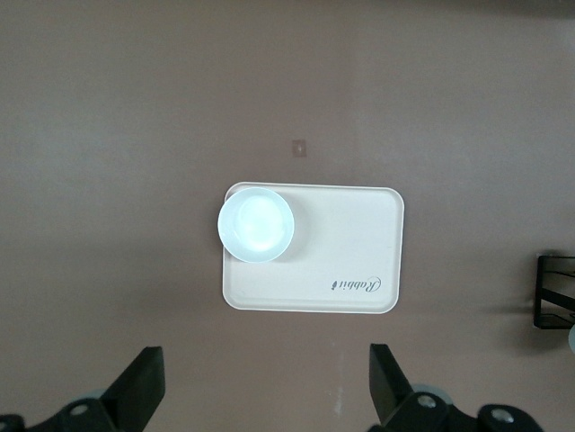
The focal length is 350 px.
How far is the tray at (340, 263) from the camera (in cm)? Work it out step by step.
True size ≈ 22.0 cm
Edges: (310, 312), (315, 186)
Apparent size = √((315 - 310)² + (312 - 186)²) = 126 px
Distance from the camera = focal length × true size / apparent size = 350 × 22.0 / 126 = 61.1 cm
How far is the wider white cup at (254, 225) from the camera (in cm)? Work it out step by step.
True size ≈ 12.1 cm
Edges: (217, 225), (294, 225)
Apparent size = 294 - 217 = 77 px
Distance from the camera = focal length × true size / apparent size = 350 × 12.1 / 77 = 55.0 cm
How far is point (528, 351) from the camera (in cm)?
62.6
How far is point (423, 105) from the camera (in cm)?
59.1
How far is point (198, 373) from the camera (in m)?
0.616
